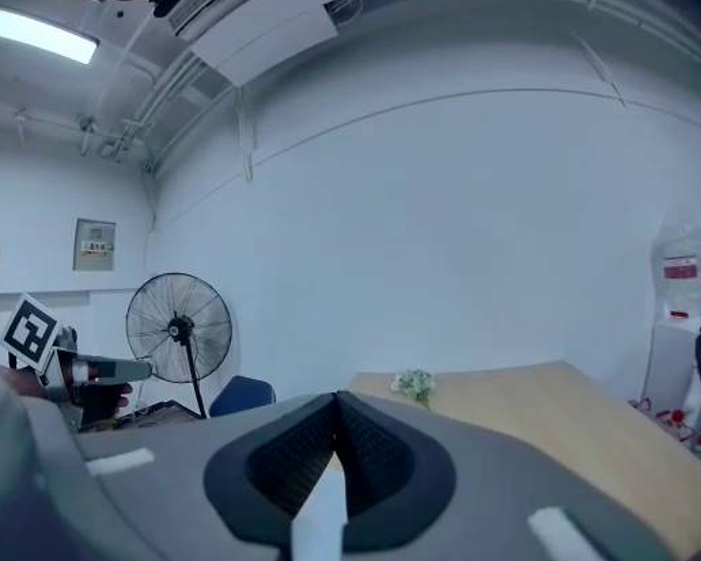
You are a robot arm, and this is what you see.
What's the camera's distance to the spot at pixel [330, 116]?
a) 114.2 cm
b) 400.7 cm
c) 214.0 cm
a
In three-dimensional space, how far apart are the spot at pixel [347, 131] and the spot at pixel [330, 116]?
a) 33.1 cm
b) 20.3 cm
b
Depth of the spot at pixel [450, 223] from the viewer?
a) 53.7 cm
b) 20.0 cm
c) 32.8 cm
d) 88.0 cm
d
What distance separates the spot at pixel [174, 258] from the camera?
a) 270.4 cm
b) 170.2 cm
b
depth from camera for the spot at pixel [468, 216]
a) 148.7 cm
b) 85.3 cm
b
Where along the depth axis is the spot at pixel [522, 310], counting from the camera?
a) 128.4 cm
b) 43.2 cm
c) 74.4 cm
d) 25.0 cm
c
